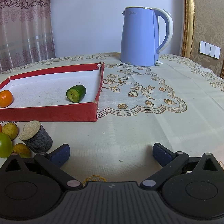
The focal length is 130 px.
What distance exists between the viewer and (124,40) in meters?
0.434

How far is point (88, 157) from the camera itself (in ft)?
0.481

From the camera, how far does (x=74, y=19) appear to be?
3.085 ft

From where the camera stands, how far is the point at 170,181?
5.3 centimetres

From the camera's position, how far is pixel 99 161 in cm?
14.1

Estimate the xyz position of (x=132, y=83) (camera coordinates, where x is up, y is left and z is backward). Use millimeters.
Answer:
(72, -51, -313)

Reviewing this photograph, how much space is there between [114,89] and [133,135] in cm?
14.4

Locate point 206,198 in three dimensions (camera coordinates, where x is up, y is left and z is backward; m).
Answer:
(-0.038, -0.042, -0.035)

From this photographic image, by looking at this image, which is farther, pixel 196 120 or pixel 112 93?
pixel 112 93

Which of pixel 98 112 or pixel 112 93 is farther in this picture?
pixel 112 93

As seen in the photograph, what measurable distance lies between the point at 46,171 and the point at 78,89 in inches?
7.07

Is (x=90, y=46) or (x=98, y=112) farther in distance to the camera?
(x=90, y=46)

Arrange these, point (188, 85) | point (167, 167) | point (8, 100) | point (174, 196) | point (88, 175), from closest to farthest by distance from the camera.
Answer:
point (174, 196), point (167, 167), point (88, 175), point (8, 100), point (188, 85)

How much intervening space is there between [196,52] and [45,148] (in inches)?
39.47

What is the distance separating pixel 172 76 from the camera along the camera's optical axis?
1.213 feet

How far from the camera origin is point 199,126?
18.5cm

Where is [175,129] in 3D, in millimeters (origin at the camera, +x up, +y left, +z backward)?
(-27, -98, -181)

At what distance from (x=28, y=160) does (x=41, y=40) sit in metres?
1.404

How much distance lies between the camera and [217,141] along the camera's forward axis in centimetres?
15.1

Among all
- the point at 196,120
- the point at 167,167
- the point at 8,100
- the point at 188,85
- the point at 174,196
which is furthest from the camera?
the point at 188,85

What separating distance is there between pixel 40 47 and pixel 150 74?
122.7 cm

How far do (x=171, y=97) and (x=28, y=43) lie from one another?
4.263ft

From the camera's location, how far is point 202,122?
0.193m
